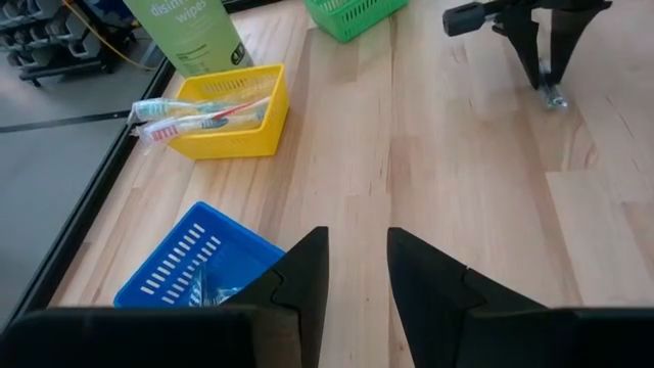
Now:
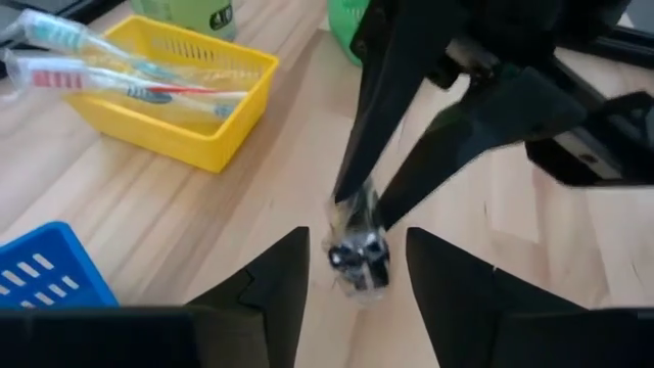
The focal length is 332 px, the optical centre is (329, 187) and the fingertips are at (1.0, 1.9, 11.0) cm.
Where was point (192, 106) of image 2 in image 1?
[242, 119]
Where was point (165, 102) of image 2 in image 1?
[224, 124]
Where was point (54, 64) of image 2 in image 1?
[160, 125]
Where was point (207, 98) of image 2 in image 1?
[249, 110]
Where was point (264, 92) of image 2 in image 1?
[282, 90]
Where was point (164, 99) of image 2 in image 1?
[223, 122]
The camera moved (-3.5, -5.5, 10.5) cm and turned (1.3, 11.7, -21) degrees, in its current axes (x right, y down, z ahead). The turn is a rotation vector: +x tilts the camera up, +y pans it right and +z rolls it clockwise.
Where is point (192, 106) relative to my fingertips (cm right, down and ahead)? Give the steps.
Same point in image 1: (242, 119)
Lens distortion: small
With the camera's turn undone = (242, 119) rotated by (-1.3, -11.7, 21) degrees = (199, 81)
Disparity in y = 81 − 106 = -25 px
Pixels from centre = 81 − 187 = -106 px
Depth = (focal length × move down − pixels from centre × move ahead) / disparity = (332 × (-5.5) − (-106) × 10.5) / (-25) = (-1826 − (-1113)) / (-25) = -713 / (-25) = 28.5 cm
Right of the camera = (x − centre x) × depth / focal length = (192 − 329) × 28.5 / 332 = -11.8 cm
Down from the camera = (y − centre y) × depth / focal length = (106 − 187) × 28.5 / 332 = -7.0 cm
From the fingertips = (right, down, depth) − fingertips = (-11.8, -7.0, 28.5) − (1.0, 1.9, 11.0) = (-12.8, -8.9, 17.5) cm
If I closed now, would that point be between the fingertips? no
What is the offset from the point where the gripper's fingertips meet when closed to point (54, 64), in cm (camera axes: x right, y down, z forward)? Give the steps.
Same point in image 1: (160, 125)
Lens distortion: small
With the camera's turn undone = (160, 125) rotated by (-1.3, -11.7, 21) degrees = (105, 49)
Disparity in x = 105 − 54 = 51 px
Pixels from centre = 105 − 329 = -224 px
Depth = (focal length × move right − pixels from centre × move ahead) / disparity = (332 × (-3.5) − (-224) × 10.5) / 51 = (-1162 − (-2352)) / 51 = 1190 / 51 = 23.3 cm
Right of the camera ≈ -19.6 cm
Down from the camera ≈ -8.7 cm
From the fingertips = (right, down, depth) − fingertips = (-19.6, -8.7, 23.3) − (1.0, 1.9, 11.0) = (-20.6, -10.6, 12.3) cm
If I closed now, would that point be between the fingertips? no
